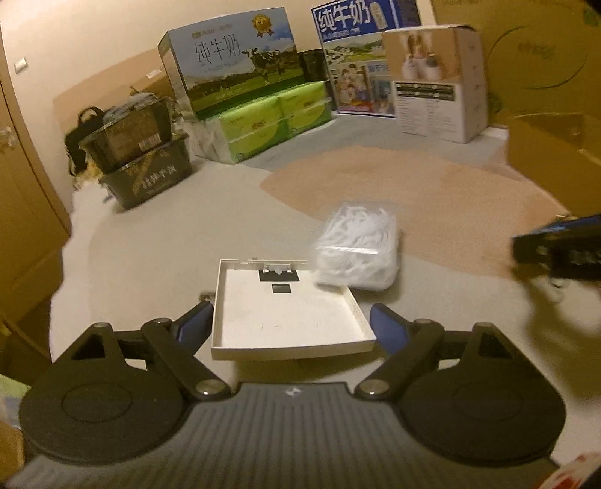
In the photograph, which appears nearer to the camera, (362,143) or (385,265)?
(385,265)

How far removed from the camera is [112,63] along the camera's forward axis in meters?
1.088

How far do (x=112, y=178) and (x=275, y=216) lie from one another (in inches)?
13.93

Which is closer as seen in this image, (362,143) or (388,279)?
(388,279)

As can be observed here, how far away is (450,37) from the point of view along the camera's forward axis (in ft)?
0.858

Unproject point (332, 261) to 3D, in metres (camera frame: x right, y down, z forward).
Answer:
(0.025, 0.015, 0.176)

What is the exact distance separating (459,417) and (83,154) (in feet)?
5.218

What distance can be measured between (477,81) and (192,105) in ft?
1.672

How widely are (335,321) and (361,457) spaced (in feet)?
0.373

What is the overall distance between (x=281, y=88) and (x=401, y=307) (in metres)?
0.542

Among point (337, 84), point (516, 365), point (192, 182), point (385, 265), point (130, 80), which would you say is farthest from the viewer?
point (130, 80)

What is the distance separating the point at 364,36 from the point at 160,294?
22.18 inches

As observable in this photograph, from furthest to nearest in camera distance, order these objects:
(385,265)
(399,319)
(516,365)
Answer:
(385,265), (399,319), (516,365)

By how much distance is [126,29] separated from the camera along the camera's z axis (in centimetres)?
104.5

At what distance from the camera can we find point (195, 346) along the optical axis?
0.386ft

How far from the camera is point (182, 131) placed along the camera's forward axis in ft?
1.689

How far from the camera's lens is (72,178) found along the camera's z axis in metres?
1.155

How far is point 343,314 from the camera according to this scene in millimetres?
157

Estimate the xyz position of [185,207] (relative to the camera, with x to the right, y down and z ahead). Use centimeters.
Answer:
(-16.2, -4.7, 39.9)

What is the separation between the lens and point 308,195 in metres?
0.327

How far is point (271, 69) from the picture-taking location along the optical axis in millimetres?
520

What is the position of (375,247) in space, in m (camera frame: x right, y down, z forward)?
(0.054, 0.006, 0.177)

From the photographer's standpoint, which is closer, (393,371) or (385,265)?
(393,371)
